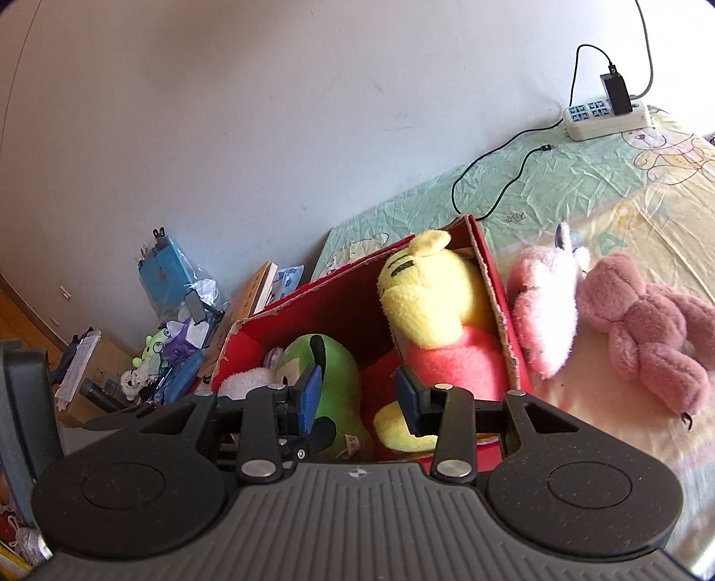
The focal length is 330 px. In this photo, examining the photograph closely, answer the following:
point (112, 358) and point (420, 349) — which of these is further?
point (112, 358)

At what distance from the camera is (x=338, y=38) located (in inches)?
18.94

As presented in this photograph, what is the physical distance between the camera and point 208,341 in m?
0.814

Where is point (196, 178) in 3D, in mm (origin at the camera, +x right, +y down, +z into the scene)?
(-405, -273, 721)

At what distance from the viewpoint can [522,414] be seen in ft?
0.239

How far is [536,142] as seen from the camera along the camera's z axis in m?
0.512

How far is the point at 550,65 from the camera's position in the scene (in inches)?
17.45

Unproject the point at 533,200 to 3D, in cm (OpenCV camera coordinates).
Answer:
(24.6, -12.6, 41.7)

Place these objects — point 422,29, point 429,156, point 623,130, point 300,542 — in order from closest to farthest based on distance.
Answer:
1. point 300,542
2. point 623,130
3. point 422,29
4. point 429,156

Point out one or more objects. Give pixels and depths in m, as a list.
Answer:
- bed (581, 179): 0.380 m

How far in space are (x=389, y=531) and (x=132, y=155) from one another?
967 mm

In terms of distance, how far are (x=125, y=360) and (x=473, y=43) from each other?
145.2 centimetres

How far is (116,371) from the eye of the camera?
993 millimetres

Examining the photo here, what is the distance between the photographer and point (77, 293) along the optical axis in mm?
1168

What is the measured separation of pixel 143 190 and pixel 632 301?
102.7cm

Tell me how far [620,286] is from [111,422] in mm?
375

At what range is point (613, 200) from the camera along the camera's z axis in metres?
0.321

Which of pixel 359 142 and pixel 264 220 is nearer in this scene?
pixel 359 142
